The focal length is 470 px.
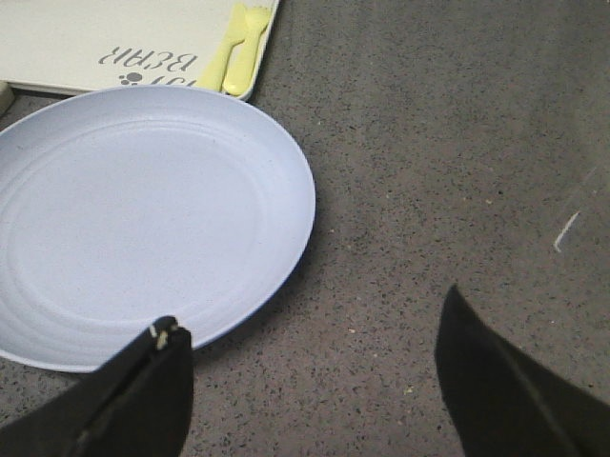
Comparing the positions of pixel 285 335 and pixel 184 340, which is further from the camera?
pixel 285 335

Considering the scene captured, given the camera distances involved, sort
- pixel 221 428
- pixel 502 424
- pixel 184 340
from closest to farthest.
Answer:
pixel 502 424 → pixel 184 340 → pixel 221 428

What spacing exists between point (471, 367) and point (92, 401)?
70 millimetres

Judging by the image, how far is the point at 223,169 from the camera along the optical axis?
347 mm

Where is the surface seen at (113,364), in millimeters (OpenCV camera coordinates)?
(-35, 28, 89)

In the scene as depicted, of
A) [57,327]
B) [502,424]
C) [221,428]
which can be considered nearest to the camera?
[502,424]

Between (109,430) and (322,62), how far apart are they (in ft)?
1.374

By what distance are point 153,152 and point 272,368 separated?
189 mm

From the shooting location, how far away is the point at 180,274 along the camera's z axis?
0.292m

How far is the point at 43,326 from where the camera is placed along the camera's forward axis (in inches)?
10.54

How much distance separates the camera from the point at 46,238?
0.306 m

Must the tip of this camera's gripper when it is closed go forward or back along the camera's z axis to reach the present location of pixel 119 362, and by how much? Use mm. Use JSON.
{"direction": "back", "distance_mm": 27}

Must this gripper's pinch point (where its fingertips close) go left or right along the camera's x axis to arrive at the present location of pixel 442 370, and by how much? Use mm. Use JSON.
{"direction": "right", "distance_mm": 30}

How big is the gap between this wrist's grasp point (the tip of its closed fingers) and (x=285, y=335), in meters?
0.159

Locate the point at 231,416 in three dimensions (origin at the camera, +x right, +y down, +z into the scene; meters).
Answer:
(-0.036, 0.102, 0.241)

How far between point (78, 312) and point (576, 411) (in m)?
0.268

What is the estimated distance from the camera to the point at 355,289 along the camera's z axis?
0.957ft

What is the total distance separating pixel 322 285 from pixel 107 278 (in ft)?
0.434

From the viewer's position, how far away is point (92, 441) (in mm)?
68

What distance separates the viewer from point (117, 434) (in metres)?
0.077

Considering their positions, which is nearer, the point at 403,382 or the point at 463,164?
the point at 403,382

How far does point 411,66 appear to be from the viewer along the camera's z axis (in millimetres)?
450

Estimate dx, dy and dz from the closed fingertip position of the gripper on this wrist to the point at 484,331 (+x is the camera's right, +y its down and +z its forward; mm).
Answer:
(35, -8, -19)

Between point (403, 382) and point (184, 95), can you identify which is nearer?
point (403, 382)

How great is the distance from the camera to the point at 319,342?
10.57 inches

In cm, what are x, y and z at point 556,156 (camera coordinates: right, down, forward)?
(20.3, -4.9, 37.7)

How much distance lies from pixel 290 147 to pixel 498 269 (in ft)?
0.528
